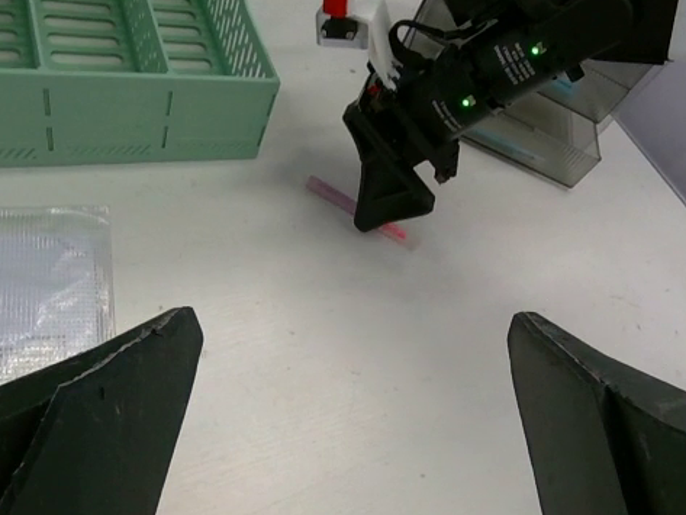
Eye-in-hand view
Input: How do pixel (x=41, y=166) and pixel (x=514, y=76) compare, which is closer to the camera?
Output: Comparing pixel (x=41, y=166) with pixel (x=514, y=76), the nearer to the camera is pixel (x=514, y=76).
Input: depth check: pixel (x=110, y=248) vs pixel (x=509, y=209), which is farther
Output: Between pixel (x=110, y=248) and pixel (x=509, y=209), the object deeper in the scene is pixel (x=509, y=209).
Input: In this picture, how far from the camera is pixel (x=477, y=54)? No need to be exact.
Output: Pixel (x=477, y=54) has a depth from the camera of 374 millimetres.
Input: I'd like the distance from the camera to pixel (x=415, y=343). No need to be exact.
Output: In camera coordinates, pixel (x=415, y=343) has a depth of 460 millimetres.
Input: Let me know the depth of pixel (x=372, y=73). No need to be exact.
Output: Seen from the camera, pixel (x=372, y=73) lies at a depth of 427 millimetres.
